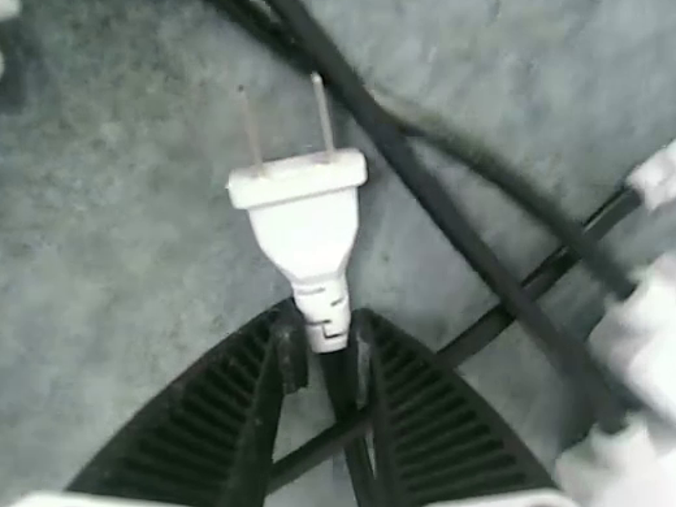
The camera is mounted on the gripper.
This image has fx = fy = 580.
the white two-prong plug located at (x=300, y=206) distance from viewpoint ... 10.3 cm.
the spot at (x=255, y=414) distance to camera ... 9.5 cm.
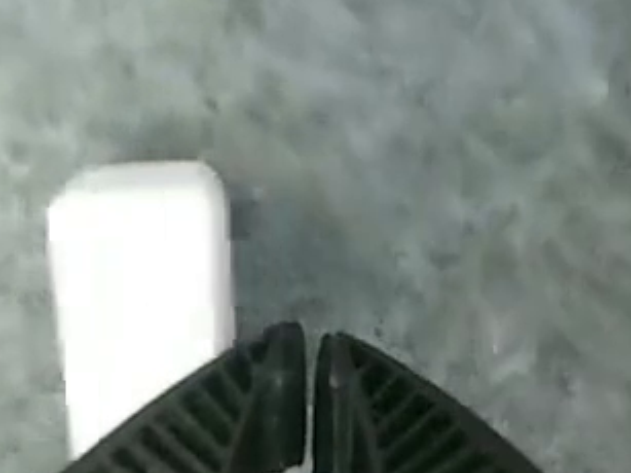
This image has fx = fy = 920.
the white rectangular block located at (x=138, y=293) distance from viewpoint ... 13.0 cm.
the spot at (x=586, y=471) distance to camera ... 14.5 cm.
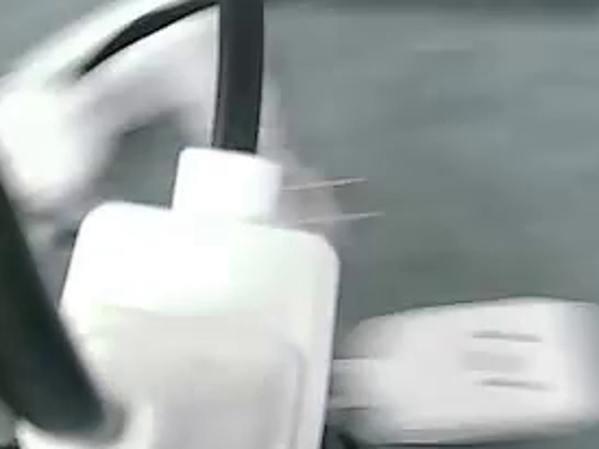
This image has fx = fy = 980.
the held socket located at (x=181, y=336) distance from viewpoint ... 10.7 cm.
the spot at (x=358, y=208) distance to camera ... 26.9 cm.
